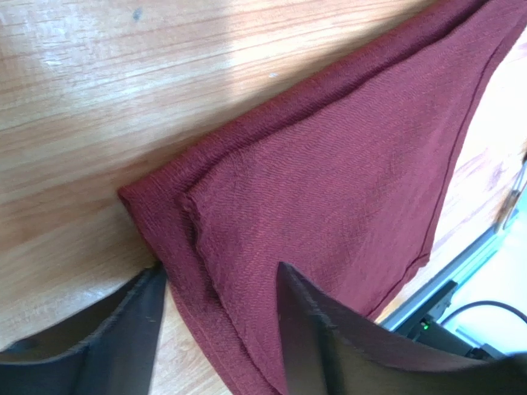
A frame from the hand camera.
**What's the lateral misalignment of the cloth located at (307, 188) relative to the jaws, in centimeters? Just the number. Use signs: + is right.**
4.0

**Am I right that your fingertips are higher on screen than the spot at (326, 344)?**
yes

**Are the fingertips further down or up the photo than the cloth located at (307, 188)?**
down

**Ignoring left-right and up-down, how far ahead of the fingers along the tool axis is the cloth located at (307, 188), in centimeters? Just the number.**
4.5

